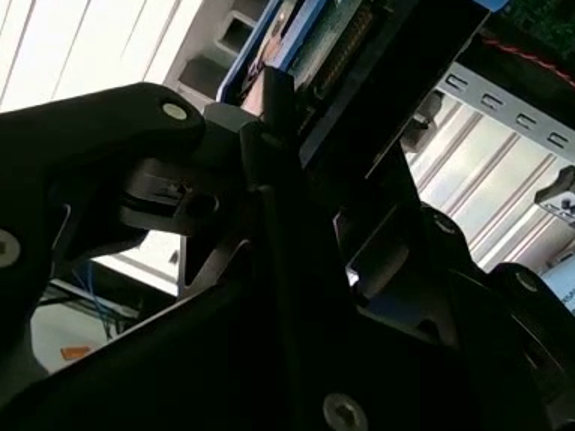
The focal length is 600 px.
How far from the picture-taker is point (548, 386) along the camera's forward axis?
10.4cm

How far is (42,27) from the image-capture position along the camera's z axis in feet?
1.52

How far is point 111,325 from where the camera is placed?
1523 mm

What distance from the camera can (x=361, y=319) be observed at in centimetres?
8.5

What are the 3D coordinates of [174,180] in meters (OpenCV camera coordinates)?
(-0.020, -0.006, 0.107)

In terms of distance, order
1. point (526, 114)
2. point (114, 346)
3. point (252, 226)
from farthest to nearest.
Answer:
point (526, 114) → point (252, 226) → point (114, 346)

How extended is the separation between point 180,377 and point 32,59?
0.48 m

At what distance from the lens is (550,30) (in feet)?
1.42

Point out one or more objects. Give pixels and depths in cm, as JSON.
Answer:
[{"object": "disk", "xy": [376, 5], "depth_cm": 12.4}]

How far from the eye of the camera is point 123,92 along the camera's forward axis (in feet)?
0.35

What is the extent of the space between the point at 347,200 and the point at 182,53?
365 mm

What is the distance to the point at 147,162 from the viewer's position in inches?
4.02

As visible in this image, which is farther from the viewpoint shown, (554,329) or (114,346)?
(554,329)

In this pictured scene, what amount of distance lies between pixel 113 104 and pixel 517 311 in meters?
0.08

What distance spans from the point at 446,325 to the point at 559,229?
1.671 ft

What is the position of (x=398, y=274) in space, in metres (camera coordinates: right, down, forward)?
(0.022, 0.012, 0.120)

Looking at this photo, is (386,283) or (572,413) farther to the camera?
(386,283)

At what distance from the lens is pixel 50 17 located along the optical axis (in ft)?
1.50
